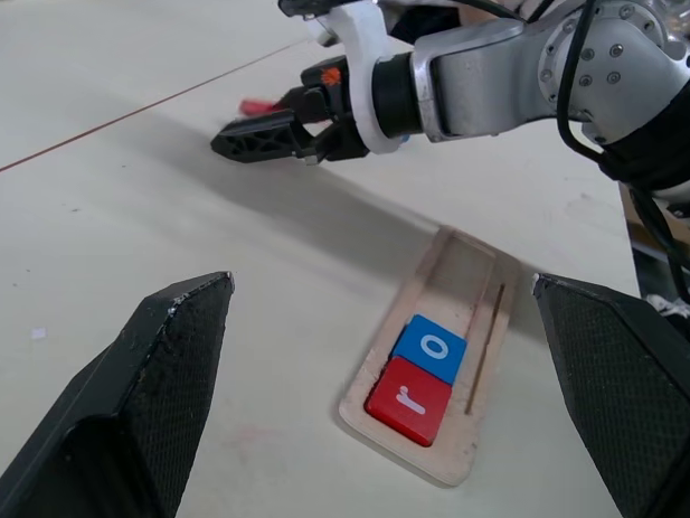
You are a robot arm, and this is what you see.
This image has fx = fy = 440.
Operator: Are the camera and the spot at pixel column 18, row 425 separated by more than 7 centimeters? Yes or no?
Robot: yes
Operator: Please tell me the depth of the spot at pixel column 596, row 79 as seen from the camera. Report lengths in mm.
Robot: 213
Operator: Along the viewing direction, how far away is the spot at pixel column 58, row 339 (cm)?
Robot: 17.5
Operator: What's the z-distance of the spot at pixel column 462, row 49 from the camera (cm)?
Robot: 23.1
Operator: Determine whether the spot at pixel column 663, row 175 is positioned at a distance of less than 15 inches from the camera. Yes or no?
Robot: yes
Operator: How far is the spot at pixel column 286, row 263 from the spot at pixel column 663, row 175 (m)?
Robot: 0.203
